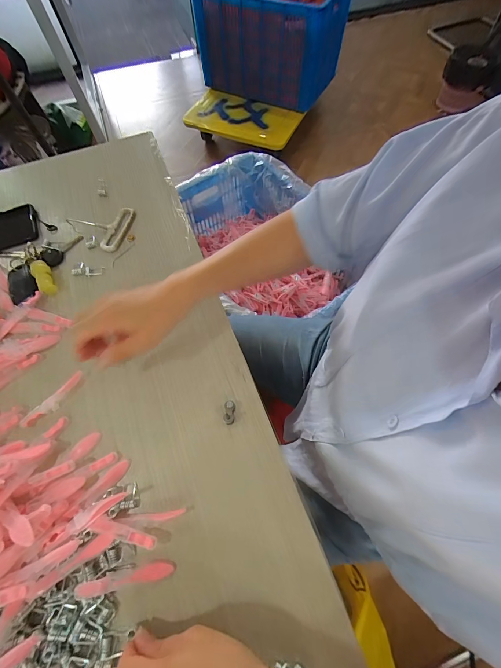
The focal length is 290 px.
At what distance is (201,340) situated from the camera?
354mm

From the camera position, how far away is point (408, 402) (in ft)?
0.753

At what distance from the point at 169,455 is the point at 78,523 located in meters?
0.094

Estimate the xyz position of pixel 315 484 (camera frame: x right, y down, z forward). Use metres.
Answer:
(0.092, 0.214, 0.406)

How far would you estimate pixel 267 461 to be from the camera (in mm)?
299

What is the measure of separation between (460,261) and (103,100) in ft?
8.634

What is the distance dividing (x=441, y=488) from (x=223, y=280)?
265mm

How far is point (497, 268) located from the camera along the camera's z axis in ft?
0.605

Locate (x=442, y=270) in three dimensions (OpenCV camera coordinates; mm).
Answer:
(142, -47, 210)

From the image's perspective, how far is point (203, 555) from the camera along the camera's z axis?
270 millimetres

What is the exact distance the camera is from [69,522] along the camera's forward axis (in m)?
0.262

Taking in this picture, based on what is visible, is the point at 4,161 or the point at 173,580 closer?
the point at 173,580

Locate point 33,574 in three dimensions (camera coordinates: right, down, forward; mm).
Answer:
(-185, 205, 243)

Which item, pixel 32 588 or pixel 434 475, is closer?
pixel 434 475

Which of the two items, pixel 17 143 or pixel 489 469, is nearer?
pixel 489 469

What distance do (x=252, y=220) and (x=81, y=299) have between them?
0.868 meters

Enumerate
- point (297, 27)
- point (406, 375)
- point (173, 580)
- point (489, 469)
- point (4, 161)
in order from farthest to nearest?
point (4, 161) → point (297, 27) → point (173, 580) → point (406, 375) → point (489, 469)

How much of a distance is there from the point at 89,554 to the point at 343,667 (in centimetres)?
23.4

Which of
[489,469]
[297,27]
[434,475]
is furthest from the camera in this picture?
[297,27]

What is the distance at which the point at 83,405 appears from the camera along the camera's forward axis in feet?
1.077

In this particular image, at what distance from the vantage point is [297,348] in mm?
519

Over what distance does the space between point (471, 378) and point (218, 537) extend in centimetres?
26.0

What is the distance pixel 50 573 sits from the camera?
248 mm
